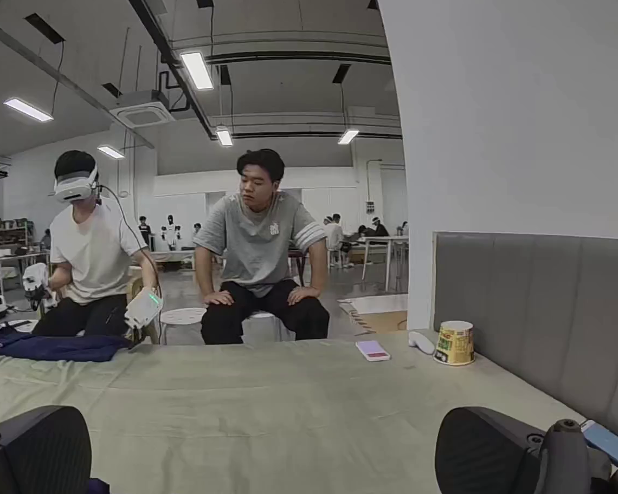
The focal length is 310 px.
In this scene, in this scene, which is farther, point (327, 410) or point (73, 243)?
point (73, 243)

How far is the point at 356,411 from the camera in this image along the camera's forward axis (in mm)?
610

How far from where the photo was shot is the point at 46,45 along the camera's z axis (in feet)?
12.493

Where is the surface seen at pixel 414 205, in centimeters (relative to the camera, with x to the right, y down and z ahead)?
(55.3, -21.7, 154.9)

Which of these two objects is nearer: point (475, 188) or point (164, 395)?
point (164, 395)

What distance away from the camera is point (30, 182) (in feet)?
21.040

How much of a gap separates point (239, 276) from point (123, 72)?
697.0 cm

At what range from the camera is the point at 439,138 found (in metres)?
1.246

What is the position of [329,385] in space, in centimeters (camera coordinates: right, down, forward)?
(6.1, 35.1, 73.5)

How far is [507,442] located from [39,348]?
1.221 metres

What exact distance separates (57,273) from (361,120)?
8650 millimetres

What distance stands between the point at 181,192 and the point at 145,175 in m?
1.221

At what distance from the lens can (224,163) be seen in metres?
7.930

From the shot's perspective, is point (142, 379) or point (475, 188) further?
point (475, 188)

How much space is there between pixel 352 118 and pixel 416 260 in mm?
7841

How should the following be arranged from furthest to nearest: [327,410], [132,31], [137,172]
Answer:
1. [137,172]
2. [132,31]
3. [327,410]

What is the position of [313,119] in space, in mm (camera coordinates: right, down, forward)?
(192, -3654, 8407)

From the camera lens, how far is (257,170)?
4.493 feet

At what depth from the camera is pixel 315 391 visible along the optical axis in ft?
2.305

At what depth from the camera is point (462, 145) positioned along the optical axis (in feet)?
3.559

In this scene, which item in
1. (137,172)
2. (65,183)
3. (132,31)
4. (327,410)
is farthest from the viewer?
(137,172)

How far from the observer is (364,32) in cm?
542.0

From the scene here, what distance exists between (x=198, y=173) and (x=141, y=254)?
23.705ft
